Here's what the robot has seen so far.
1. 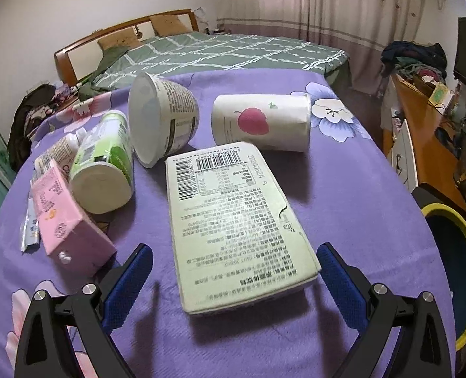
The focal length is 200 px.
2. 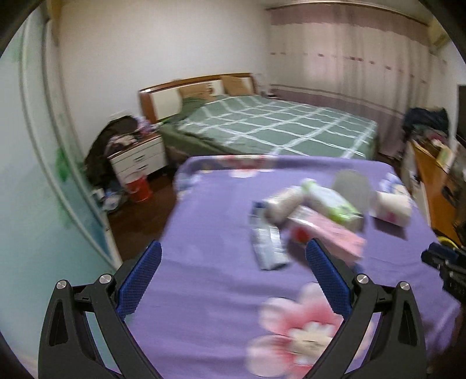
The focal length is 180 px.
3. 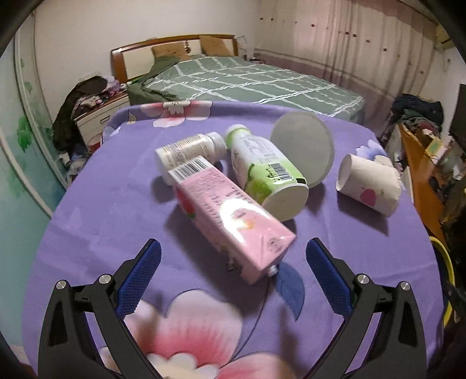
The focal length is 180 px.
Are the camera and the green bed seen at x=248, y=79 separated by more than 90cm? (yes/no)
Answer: Yes
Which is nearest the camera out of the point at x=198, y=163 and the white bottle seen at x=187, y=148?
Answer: The nearer one is the point at x=198, y=163.
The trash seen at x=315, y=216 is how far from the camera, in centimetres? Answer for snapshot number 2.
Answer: Approximately 25.1cm.
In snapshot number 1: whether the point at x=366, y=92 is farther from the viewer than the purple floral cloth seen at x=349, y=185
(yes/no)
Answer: Yes
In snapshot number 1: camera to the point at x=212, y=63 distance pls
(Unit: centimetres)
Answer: 102.8cm or so.
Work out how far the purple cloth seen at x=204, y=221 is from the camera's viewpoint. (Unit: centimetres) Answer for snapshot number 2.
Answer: The camera is 33.7cm from the purple cloth seen at x=204, y=221.
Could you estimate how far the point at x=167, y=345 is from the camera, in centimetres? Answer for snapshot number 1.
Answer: Close to 9.3cm.
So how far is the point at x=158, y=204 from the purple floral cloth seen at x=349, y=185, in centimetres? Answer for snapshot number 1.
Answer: They're about 17.1cm apart.
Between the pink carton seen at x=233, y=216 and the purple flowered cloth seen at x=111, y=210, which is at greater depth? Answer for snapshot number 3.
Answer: The purple flowered cloth is farther.
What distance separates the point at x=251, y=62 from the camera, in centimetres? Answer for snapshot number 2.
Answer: Roughly 253.5cm.
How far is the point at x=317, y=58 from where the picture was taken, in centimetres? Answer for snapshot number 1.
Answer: The camera is 107.6cm from the point at x=317, y=58.
